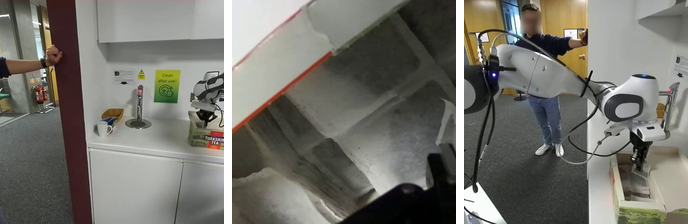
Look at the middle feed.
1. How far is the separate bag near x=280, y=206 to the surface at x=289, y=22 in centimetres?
14.0 centimetres.
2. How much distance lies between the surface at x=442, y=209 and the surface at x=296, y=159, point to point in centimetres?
14.6 centimetres.
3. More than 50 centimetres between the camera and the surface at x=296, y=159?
No.
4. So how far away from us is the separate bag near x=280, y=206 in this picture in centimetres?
23.0 centimetres.
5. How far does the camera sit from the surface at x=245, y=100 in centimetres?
14.5 centimetres.
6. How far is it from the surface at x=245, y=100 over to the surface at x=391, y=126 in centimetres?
9.2 centimetres.
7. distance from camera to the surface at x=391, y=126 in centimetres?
20.5 centimetres.
